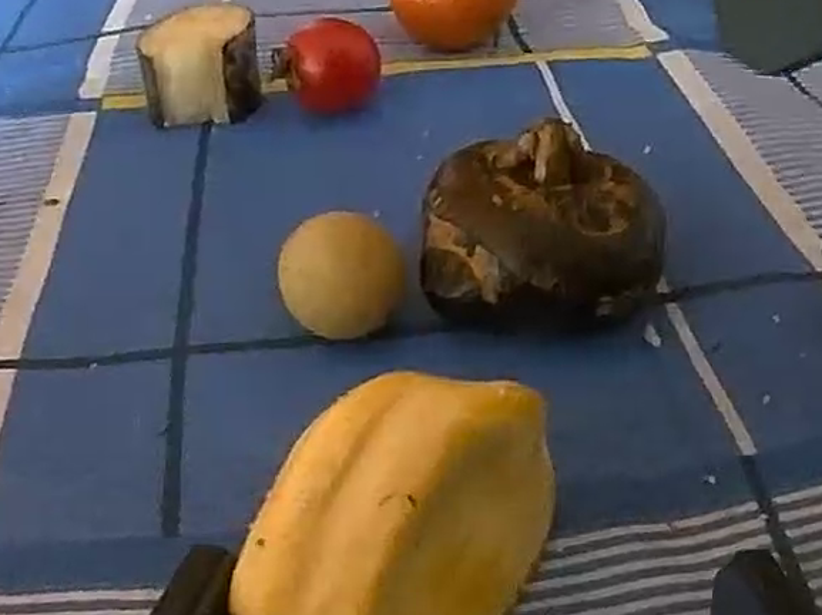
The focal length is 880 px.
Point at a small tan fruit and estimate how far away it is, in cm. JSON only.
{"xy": [338, 268], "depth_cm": 15.0}
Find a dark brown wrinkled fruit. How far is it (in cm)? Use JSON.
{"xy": [543, 229], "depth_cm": 15.2}
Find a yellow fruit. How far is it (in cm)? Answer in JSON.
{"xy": [401, 524], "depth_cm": 9.9}
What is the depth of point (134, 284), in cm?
17.1
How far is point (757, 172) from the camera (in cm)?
20.4
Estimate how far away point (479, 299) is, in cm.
15.4
